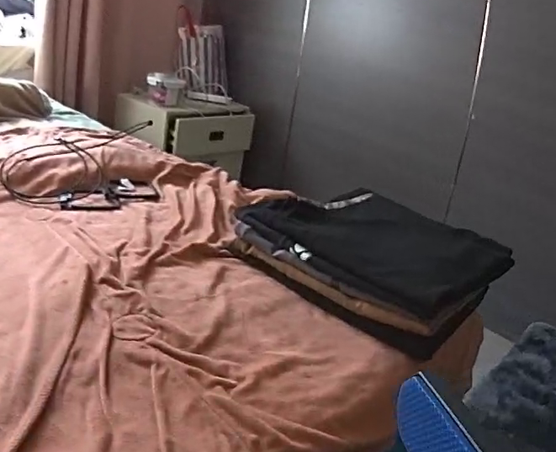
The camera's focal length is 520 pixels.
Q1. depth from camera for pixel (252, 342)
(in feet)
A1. About 2.0 feet from the camera.

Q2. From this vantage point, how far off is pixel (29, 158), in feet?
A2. Estimated at 3.2 feet.

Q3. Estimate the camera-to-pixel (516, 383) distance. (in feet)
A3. That's 4.3 feet.

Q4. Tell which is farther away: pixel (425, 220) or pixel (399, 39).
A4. I'd go with pixel (399, 39).

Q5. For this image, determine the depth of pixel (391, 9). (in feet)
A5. It's about 5.4 feet away.

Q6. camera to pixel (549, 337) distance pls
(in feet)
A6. Approximately 4.8 feet.

